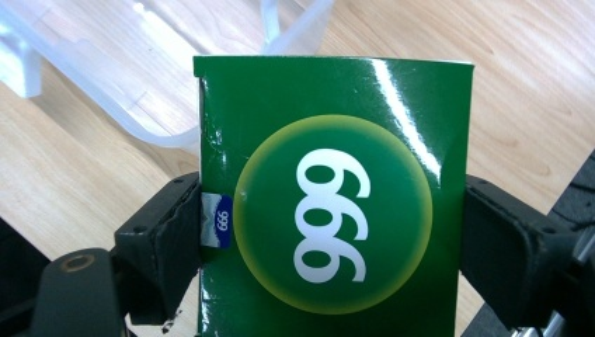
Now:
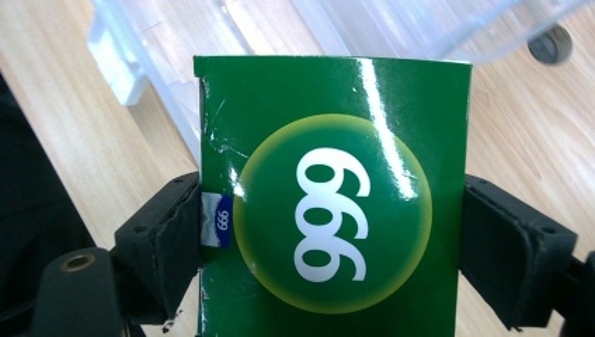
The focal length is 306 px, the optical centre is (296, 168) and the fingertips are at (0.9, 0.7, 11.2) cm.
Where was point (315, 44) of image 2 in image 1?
out of view
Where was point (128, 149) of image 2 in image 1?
[59, 154]
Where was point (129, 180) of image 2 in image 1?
[71, 186]
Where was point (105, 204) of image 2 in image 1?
[54, 220]
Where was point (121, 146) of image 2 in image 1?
[50, 153]
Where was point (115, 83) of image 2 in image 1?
[7, 76]
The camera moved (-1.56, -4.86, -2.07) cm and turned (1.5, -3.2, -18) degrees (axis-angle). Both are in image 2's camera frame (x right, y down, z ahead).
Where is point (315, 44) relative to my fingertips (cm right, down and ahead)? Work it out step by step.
Match in image 1: out of view, so can't triangulate
Depth by eye ≈ 32.1 cm
Right of the camera = (x - centre x) × depth / focal length = (315 - 296) × 32.1 / 306 = 2.0 cm
Down from the camera = (y - centre y) × depth / focal length = (44 - 168) × 32.1 / 306 = -13.0 cm
From the fingertips = (right, down, depth) - fingertips = (2.0, -13.0, 32.1) - (0.9, 0.7, 11.2) = (1.1, -13.7, 20.9) cm
Is that point where the fingertips would close? no
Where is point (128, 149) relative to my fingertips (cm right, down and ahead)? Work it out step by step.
Match in image 1: (59, 154)
Lens distortion: small
Corrected for the turn = (59, 154) rotated by (-1.5, 3.2, 18) degrees = (100, 95)
Parallax in y = 95 - 149 = -54 px
Pixels from centre = 95 - 168 = -73 px
Depth = (focal length × move down - pixels from centre × move ahead) / parallax = (306 × (-4.86) - (-73) × (-2.07)) / (-54) = (-1487.16 - 151.11) / (-54) = -1638.27 / (-54) = 30.3 cm
Right of the camera ≈ -16.8 cm
Down from the camera ≈ -1.9 cm
From the fingertips = (right, down, depth) - fingertips = (-16.8, -1.9, 30.3) - (0.9, 0.7, 11.2) = (-17.7, -2.6, 19.1) cm
Is that point where the fingertips would close? no
